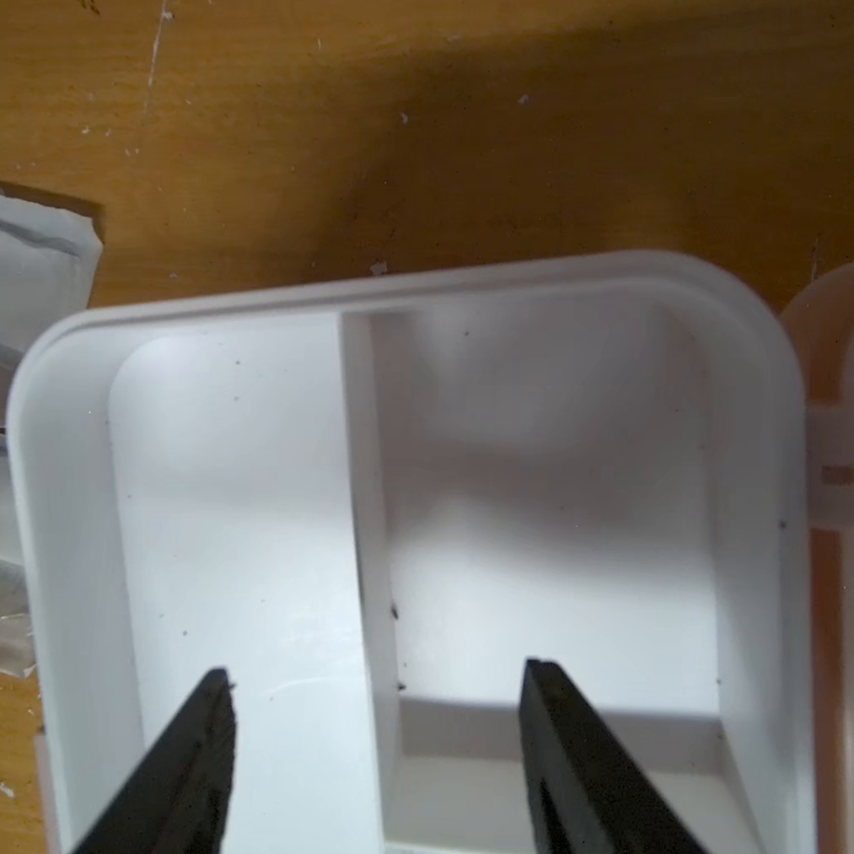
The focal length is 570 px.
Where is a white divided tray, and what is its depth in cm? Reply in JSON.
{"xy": [367, 489], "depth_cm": 13.0}
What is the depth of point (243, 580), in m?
0.14
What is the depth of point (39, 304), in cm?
26.7
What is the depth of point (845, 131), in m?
0.20
